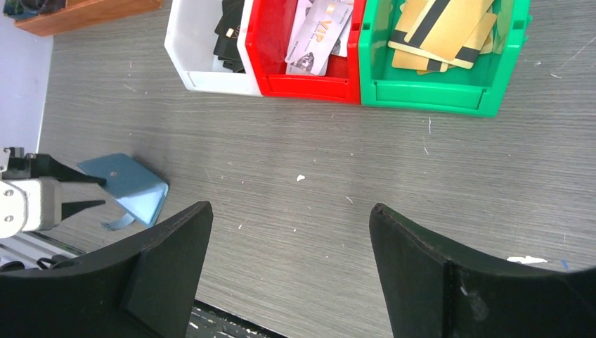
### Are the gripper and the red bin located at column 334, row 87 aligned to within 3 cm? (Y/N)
N

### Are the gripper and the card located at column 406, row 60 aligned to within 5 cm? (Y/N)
N

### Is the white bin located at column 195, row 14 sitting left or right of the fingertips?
Left

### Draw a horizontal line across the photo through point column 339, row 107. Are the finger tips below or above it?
Below

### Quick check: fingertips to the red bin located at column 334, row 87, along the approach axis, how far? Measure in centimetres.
18.5 cm

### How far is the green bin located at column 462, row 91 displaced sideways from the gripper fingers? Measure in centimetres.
Right by 14.8 cm

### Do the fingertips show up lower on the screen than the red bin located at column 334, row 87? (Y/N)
Y

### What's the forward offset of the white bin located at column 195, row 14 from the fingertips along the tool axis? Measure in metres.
0.330 m

